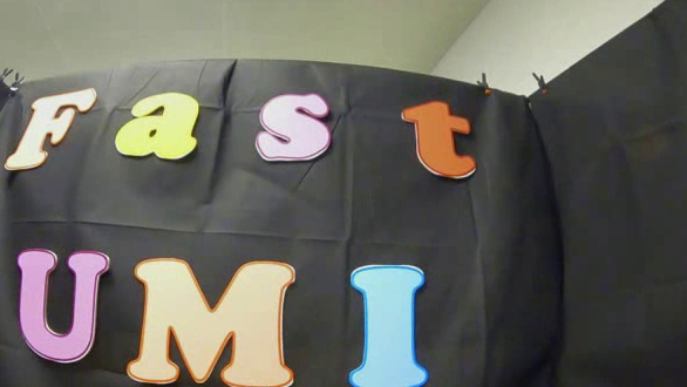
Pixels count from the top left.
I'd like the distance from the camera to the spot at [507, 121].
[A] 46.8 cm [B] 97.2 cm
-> B
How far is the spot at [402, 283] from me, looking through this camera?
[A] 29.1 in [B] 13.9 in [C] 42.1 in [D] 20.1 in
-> A
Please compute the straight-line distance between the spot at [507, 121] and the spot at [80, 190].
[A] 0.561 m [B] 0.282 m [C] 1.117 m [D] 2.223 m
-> C
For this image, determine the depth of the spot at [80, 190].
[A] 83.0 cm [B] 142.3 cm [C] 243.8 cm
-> A
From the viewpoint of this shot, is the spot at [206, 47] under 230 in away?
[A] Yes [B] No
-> A
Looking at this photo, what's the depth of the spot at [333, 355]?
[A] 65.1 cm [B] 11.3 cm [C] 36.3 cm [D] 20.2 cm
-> A
